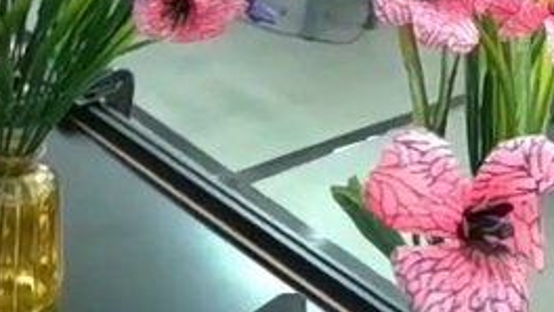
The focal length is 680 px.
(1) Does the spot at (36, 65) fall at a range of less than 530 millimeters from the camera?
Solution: yes
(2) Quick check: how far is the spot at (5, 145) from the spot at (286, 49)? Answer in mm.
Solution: approx. 3080 millimeters
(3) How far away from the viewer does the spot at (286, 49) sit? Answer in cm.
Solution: approx. 343.4 centimeters
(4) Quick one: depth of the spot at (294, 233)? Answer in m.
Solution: approx. 0.577 meters
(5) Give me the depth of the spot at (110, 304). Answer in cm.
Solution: approx. 47.9 centimeters
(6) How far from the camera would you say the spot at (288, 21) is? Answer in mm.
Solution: approx. 3719 millimeters
